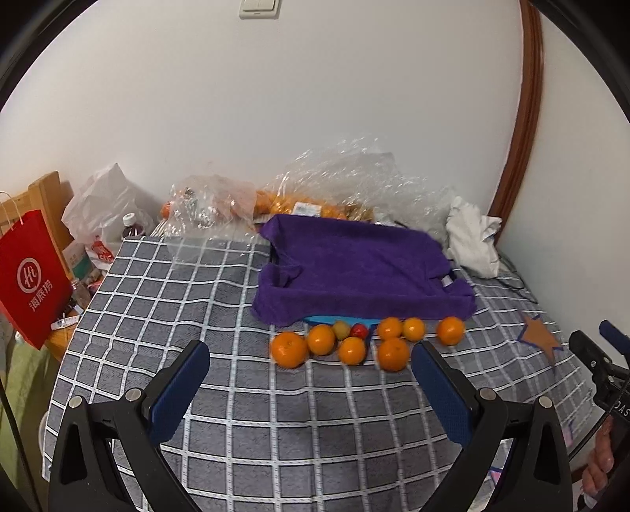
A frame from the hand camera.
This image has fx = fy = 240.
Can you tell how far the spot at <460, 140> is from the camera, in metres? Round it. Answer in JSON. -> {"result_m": 0.51}
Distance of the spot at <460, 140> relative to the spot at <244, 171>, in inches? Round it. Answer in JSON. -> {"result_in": 23}
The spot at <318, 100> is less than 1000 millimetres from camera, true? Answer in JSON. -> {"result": true}
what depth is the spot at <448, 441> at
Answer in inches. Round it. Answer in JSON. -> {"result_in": 7}
